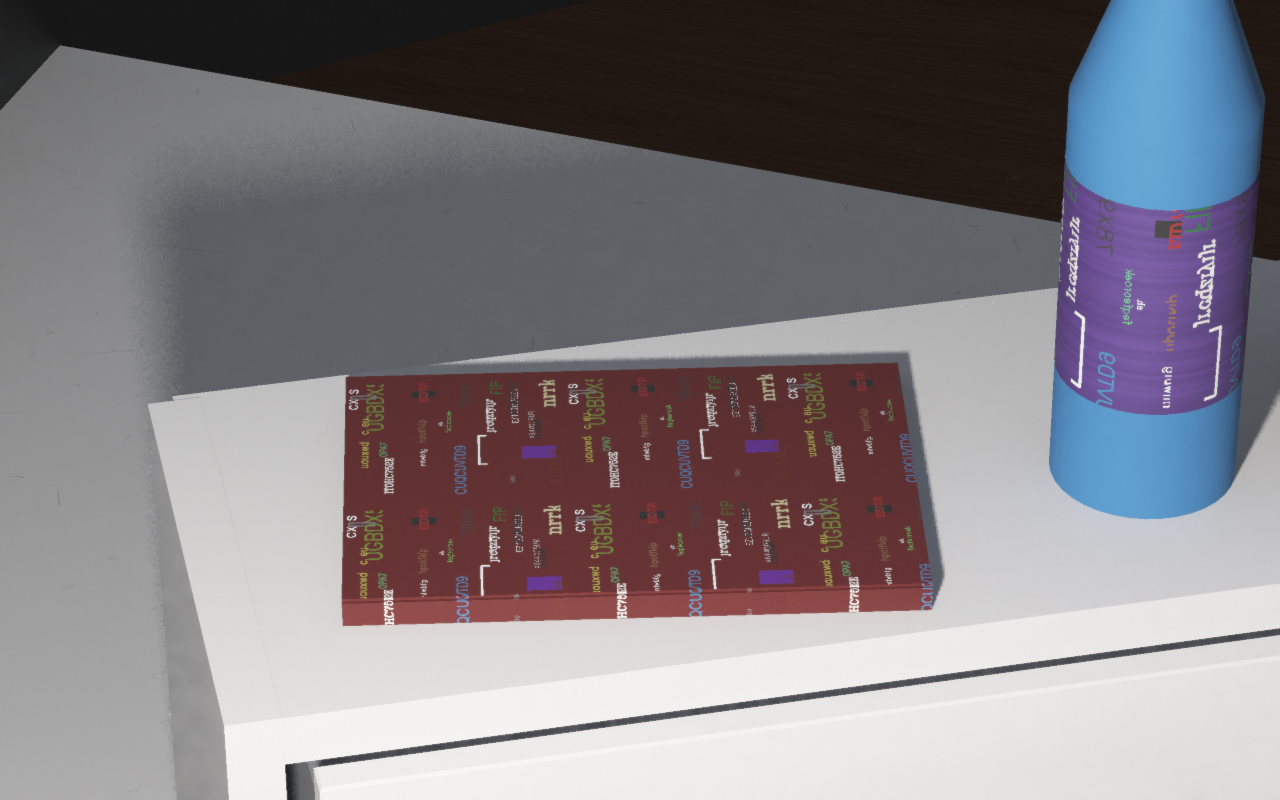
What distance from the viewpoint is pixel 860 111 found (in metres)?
3.576

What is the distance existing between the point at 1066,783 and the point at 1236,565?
0.284 ft

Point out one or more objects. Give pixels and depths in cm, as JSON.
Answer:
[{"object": "book", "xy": [630, 495], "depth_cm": 149.7}]

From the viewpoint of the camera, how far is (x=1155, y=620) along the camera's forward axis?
4.822 ft

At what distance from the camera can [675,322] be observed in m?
2.133

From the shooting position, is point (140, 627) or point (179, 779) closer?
point (179, 779)

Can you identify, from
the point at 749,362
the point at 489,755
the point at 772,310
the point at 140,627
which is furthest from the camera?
the point at 772,310

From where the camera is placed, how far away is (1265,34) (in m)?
3.672

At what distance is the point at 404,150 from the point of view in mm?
2259

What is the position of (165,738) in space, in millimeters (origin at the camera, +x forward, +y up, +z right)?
(1881, -135, -189)

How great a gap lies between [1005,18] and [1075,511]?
2219 mm

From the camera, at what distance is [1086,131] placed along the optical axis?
4.721 ft

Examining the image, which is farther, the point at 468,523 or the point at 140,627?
the point at 140,627

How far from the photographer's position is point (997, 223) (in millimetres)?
2202

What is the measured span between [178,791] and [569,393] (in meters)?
0.215

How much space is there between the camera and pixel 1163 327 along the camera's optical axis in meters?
1.461

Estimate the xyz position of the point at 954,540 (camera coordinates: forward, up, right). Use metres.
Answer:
(1.492, -0.044, 0.099)

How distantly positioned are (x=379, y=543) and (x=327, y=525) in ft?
0.102
